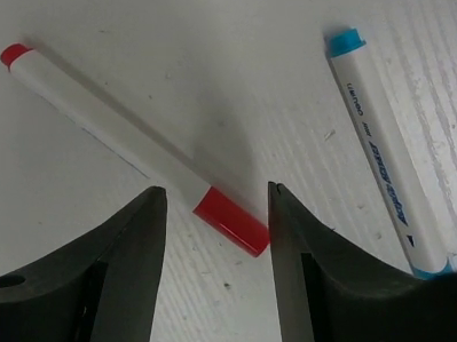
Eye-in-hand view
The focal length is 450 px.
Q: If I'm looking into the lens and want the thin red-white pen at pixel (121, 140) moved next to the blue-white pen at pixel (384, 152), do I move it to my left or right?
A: Left
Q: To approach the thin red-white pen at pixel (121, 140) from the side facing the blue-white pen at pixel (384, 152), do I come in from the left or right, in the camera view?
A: Right
